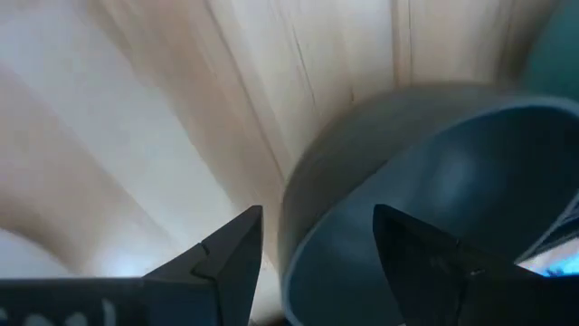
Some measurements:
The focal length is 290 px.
How far must I translate sideways so my jaws align with the dark bowl at <425, 181>?
1. right: 3.0 inches
2. left: 3.0 inches
1
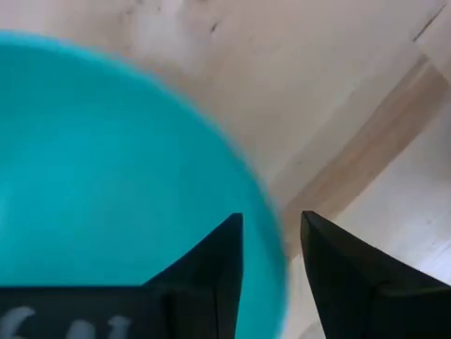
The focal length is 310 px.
How far must I translate sideways so my jaws align with the cyan bowl at <80, 169>?
1. right: 3.7 inches
2. left: 3.7 inches
2
